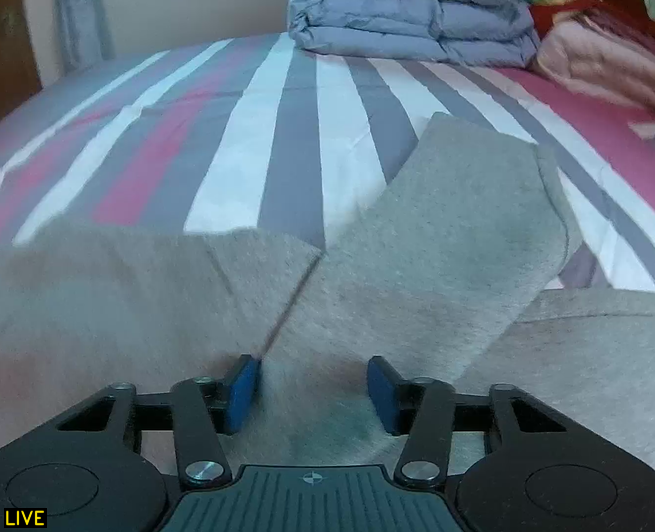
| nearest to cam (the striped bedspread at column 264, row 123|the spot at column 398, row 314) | the spot at column 398, row 314 |
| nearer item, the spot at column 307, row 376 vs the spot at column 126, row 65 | the spot at column 307, row 376 |
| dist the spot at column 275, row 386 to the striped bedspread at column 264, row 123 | 0.315 meters |
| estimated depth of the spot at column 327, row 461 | 0.115 meters |
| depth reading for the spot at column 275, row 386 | 0.134 meters |
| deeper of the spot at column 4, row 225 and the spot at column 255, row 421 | the spot at column 4, row 225 |
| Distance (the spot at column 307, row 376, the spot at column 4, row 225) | 0.324 meters |
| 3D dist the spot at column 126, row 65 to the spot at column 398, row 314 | 1.034 meters |
